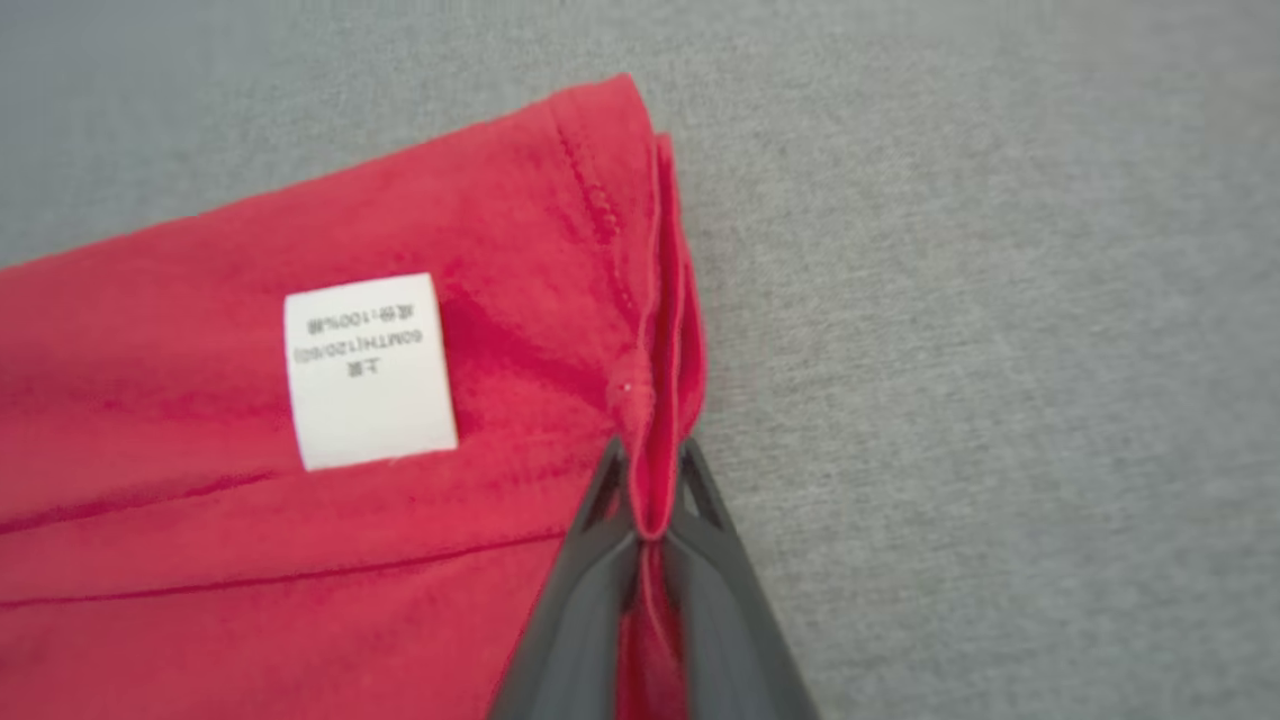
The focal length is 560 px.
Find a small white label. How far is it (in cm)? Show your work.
Location: (371, 401)
Edges: (354, 283), (379, 459)
Size in pixels = sqrt((379 - 354)^2 + (459 - 283)^2) = 178 px
True size: about 3.3 cm
Depth = focal length * true size / size in pixels = 560 * 3.3 / 178 = 10.4 cm
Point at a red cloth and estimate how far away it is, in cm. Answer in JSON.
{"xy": [216, 626], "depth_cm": 9.6}
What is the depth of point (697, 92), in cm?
14.6
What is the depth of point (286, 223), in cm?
12.5
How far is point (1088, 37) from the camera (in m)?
0.149
